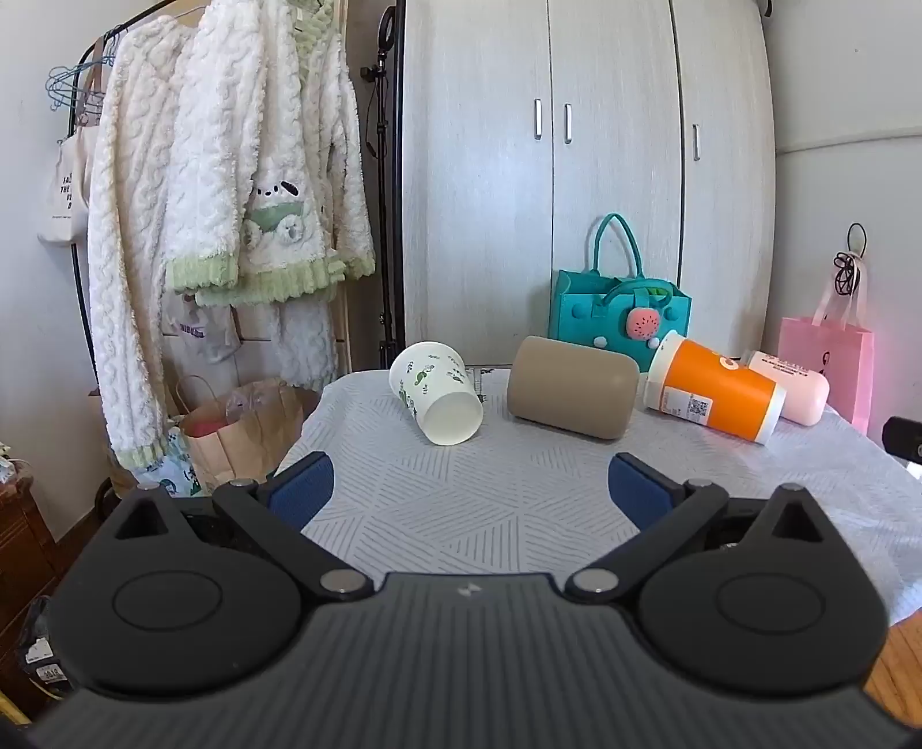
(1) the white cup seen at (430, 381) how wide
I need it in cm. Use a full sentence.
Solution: The width of the white cup seen at (430, 381) is 5.7 cm.
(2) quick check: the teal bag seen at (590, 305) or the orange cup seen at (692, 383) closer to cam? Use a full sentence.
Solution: Of the teal bag seen at (590, 305) and the orange cup seen at (692, 383), the shallower in depth is the orange cup.
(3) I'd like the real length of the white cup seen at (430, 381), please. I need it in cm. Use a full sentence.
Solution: Physically, the white cup seen at (430, 381) is about 9.8 cm in length.
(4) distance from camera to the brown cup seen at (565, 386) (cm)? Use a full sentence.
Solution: Looking through the camera, the brown cup seen at (565, 386) is about 34.8 cm away.
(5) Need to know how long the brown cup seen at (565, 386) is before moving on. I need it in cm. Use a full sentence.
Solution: Taking its longest dimension, the brown cup seen at (565, 386) measures about 10.6 cm.
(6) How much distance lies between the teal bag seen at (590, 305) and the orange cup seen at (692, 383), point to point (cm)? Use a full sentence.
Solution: The direct distance between the teal bag seen at (590, 305) and the orange cup seen at (692, 383) works out to 47.7 cm.
